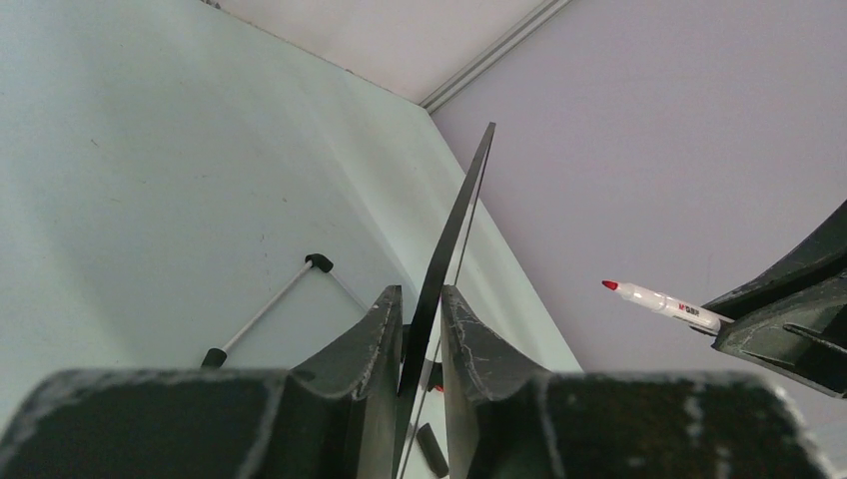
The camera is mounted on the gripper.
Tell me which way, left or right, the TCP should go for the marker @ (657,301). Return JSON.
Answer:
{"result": "right"}
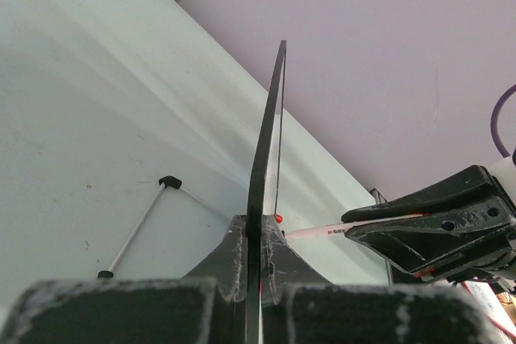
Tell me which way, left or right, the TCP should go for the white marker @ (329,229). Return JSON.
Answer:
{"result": "right"}
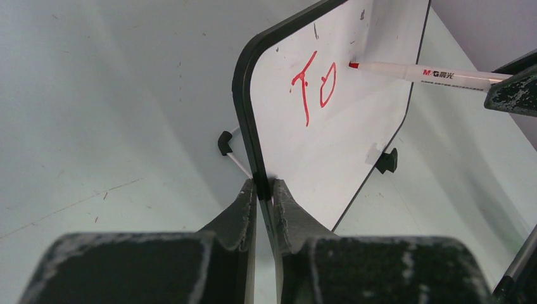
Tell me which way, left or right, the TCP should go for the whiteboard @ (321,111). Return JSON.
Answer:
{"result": "right"}
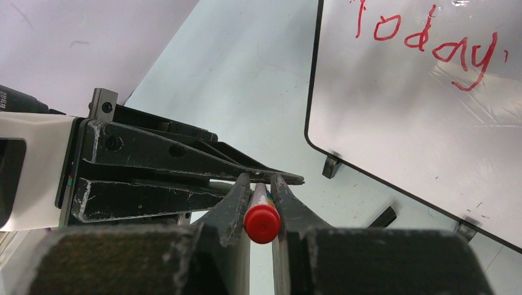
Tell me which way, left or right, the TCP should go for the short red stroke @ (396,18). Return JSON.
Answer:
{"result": "right"}
